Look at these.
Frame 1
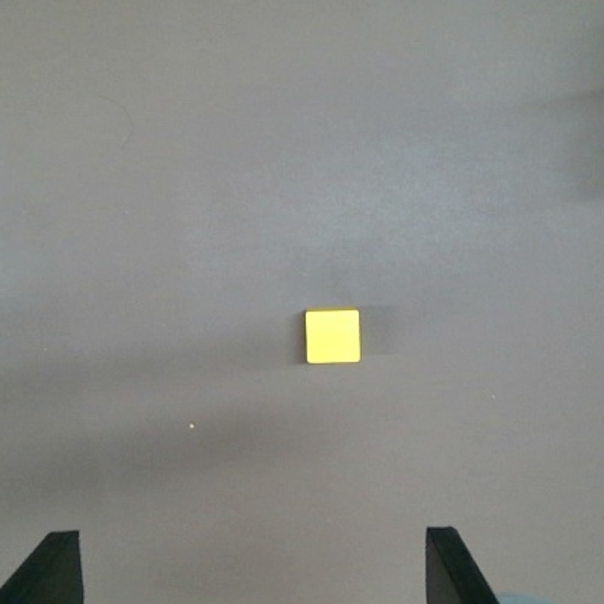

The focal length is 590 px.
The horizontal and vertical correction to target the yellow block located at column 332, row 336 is 52 mm right and 3 mm up.
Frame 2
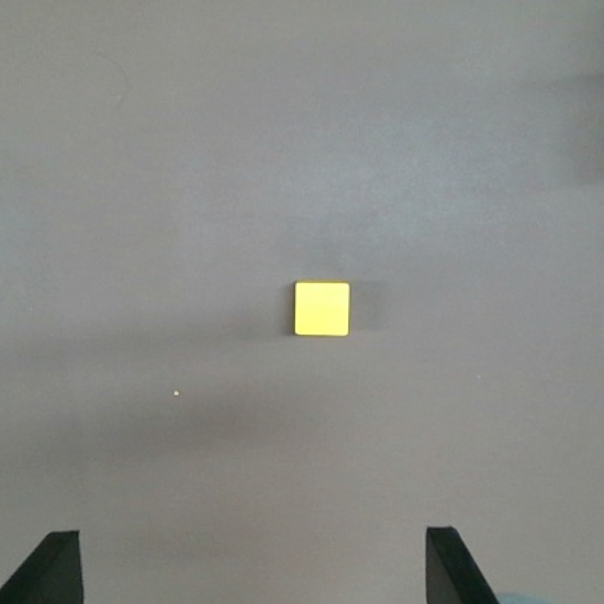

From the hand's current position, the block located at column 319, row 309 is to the right.
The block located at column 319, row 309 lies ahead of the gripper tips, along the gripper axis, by 404 mm.
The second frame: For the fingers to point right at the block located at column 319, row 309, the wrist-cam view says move up.
